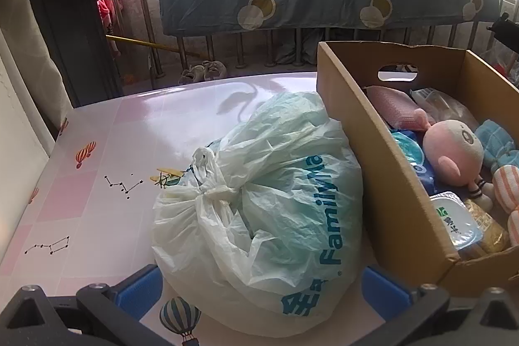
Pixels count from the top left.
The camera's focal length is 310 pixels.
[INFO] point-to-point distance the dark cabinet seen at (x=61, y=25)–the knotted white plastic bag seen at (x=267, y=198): 27.8 inches
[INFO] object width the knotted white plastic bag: 8.7 inches
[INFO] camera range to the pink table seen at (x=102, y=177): 17.3 inches
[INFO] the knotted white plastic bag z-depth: 10.7 inches
